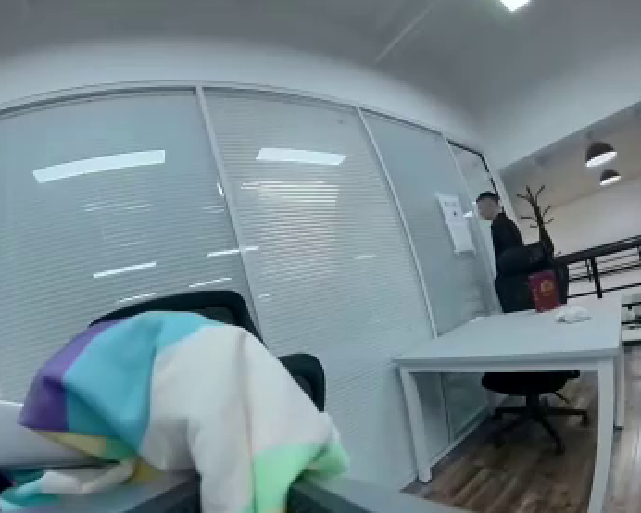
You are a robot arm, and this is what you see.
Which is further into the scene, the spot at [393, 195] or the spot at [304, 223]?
the spot at [393, 195]
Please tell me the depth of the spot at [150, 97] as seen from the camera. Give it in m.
1.16 m
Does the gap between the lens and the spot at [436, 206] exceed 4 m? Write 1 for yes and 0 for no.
0
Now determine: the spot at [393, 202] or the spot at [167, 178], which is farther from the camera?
the spot at [393, 202]
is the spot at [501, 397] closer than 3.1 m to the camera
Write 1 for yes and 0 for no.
1
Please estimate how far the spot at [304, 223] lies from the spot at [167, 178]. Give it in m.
0.65 m
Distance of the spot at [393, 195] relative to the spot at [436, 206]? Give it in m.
0.46 m
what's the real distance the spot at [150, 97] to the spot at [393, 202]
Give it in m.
1.45 m
